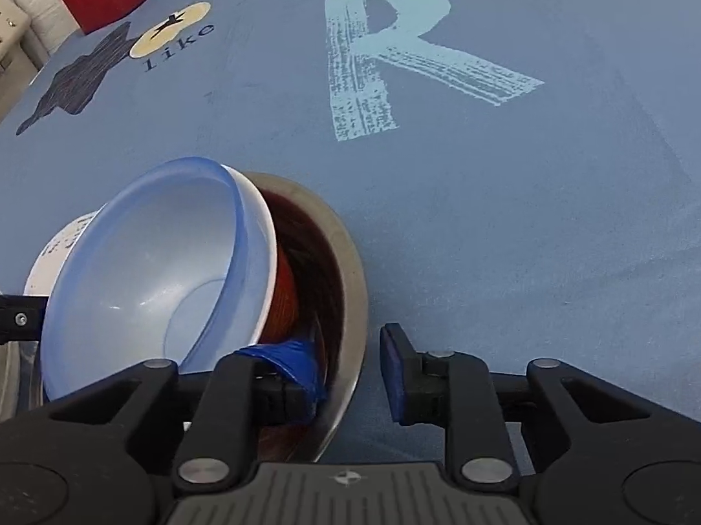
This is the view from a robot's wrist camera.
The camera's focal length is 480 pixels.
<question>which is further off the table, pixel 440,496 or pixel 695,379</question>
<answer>Pixel 440,496</answer>
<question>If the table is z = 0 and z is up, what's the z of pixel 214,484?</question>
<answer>4.3 in</answer>
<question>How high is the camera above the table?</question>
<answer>6.4 in</answer>
